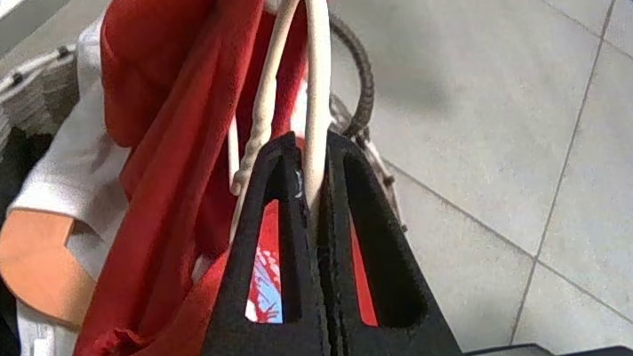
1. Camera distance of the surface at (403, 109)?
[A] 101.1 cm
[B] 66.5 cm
A
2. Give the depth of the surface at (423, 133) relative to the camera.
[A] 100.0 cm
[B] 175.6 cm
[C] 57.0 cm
A
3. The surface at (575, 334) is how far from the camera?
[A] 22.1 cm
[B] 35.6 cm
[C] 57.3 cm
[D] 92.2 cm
D
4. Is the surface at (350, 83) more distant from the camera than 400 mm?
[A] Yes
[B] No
A
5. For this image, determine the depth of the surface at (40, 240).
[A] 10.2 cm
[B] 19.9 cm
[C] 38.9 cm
C
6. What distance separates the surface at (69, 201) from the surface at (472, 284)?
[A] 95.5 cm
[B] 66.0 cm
B
